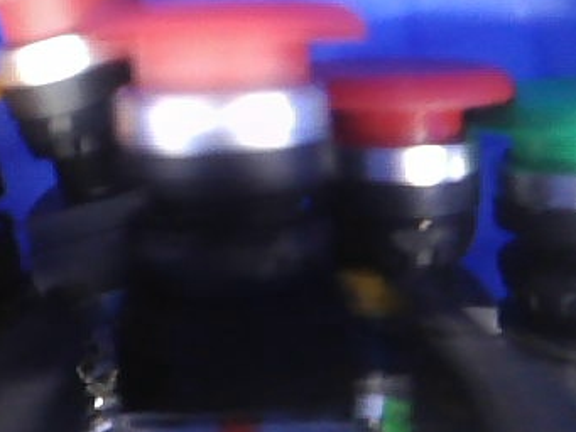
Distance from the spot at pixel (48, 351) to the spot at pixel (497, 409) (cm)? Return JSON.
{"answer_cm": 5.1}

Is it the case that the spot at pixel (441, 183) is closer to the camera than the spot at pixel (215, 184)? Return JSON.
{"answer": false}

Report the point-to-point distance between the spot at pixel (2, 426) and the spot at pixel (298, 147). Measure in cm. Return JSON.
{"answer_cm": 4.9}

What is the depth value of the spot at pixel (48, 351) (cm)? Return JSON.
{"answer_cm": 9.8}

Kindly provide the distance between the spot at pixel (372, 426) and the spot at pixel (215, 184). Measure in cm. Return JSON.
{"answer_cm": 3.8}

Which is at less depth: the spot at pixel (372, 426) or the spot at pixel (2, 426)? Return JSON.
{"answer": "spot at pixel (2, 426)"}

